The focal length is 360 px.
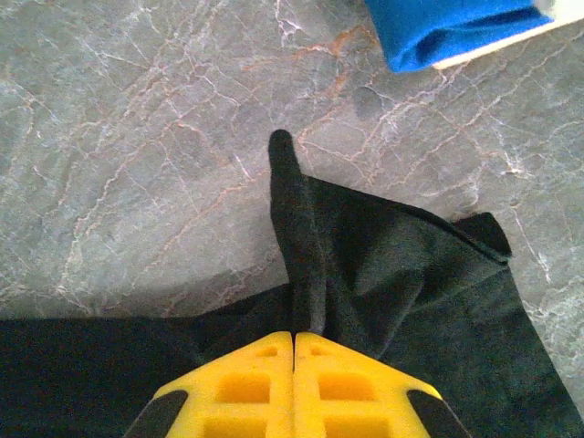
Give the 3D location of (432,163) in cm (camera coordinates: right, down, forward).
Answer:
(5.4, -2.0, 13.9)

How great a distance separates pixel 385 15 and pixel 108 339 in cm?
15.5

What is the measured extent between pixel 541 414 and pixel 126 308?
173 mm

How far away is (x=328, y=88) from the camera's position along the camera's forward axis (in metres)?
0.139

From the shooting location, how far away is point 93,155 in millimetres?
146

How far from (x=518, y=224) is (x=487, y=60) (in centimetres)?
6.4

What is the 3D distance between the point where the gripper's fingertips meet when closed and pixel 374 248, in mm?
56

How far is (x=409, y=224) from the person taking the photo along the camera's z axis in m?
0.134

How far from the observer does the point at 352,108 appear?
13.9 cm

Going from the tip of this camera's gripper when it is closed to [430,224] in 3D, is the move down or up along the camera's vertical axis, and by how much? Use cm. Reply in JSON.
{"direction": "up", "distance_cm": 3.2}

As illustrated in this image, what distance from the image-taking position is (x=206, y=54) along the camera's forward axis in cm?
14.1

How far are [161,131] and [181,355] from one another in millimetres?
90

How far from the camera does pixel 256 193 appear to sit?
143 mm

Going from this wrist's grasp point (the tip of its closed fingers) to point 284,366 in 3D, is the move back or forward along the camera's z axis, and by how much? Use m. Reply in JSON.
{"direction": "back", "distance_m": 0.022}

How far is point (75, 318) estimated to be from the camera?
150 millimetres

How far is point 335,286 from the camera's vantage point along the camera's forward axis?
13.6 cm

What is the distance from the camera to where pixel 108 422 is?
0.467ft

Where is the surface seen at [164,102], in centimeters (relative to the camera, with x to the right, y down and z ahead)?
(-5.3, -4.6, 14.3)

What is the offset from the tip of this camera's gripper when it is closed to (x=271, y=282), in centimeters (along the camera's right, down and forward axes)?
(-1.0, -0.8, 5.2)

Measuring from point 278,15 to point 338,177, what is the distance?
0.222 feet

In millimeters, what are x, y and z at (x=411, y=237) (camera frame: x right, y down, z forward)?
(43, 8, 134)

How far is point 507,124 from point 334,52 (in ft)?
0.238
